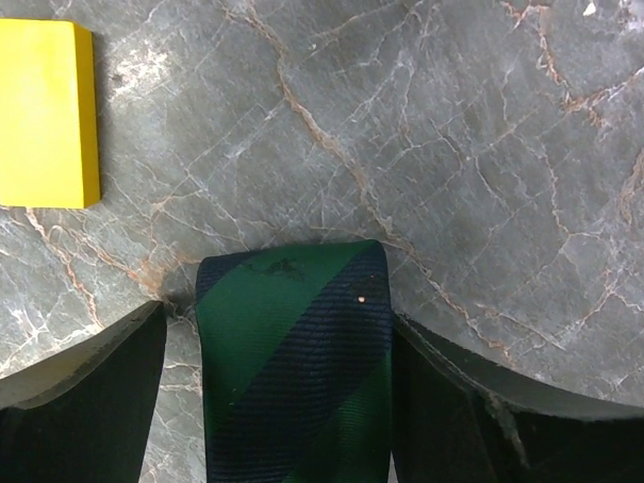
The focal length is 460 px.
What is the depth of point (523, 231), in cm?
14.5
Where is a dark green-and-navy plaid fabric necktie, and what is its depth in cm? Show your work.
Pixel: (294, 300)
Endpoints: (202, 385), (389, 374)
Span in pixels = √((389 - 202)² + (385 - 374)²) = 187 px
Physical span ≈ 4.8 cm
Depth = focal length × physical span / span in pixels = 460 × 4.8 / 187 = 11.8 cm
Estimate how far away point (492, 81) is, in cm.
13.4
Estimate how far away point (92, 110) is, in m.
0.134
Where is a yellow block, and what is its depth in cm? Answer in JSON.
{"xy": [36, 52], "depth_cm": 12.2}
